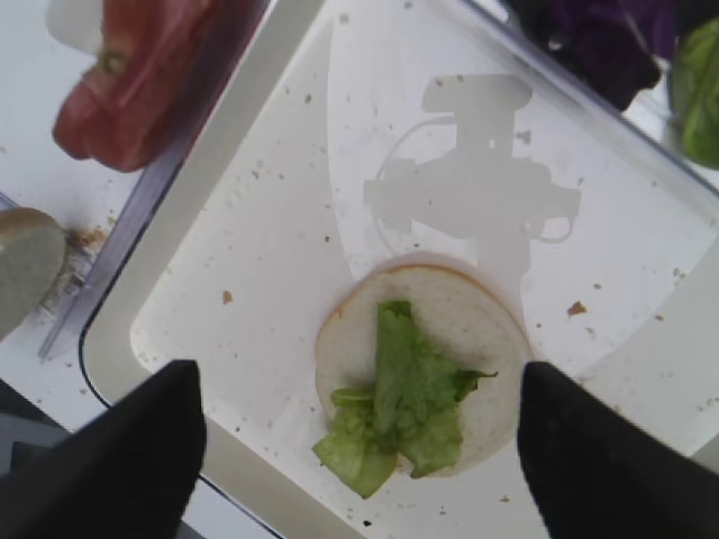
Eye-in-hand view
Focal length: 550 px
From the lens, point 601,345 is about twenty-three centimetres away.
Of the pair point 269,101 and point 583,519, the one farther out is point 269,101.
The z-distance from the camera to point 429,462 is twenty-three centimetres.
